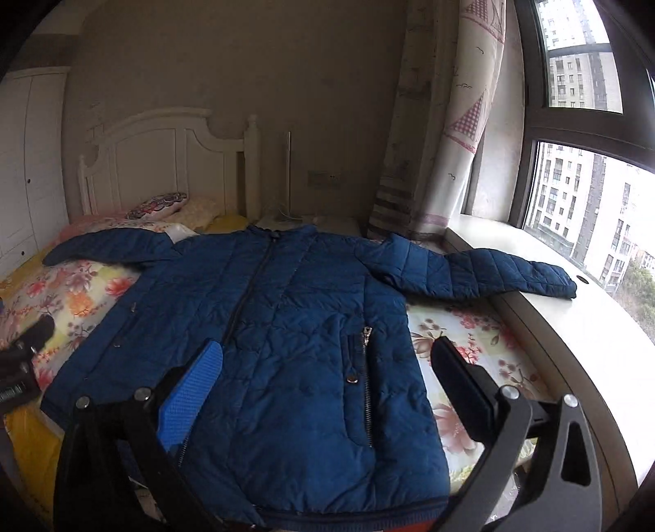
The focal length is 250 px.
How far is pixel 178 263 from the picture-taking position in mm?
489

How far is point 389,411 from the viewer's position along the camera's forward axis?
0.23 m

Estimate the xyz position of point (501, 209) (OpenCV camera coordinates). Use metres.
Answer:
(0.718, -0.246, 0.839)

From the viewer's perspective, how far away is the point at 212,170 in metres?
1.22

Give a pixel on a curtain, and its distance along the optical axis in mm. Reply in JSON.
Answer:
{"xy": [438, 123], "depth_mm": 545}

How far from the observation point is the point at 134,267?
0.49 m

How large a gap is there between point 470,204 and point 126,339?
1.09m

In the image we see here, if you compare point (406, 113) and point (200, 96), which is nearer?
point (406, 113)

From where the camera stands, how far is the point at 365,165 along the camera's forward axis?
4.128ft

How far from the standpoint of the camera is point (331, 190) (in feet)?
4.34

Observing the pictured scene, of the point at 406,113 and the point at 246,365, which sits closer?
the point at 246,365

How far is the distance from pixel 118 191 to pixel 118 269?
4.368 ft

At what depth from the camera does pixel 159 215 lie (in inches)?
38.80

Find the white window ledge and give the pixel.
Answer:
[573,327]

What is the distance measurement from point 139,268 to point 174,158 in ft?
3.37

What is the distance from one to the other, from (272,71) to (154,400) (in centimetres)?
146.0

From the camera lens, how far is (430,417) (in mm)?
217

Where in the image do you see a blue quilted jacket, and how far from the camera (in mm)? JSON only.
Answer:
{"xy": [287, 327], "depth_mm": 340}

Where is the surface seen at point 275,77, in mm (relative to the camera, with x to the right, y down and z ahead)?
(-271, -1010, 1028)

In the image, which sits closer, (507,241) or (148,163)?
(507,241)

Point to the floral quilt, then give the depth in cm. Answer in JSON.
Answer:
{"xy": [463, 344], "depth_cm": 34.9}
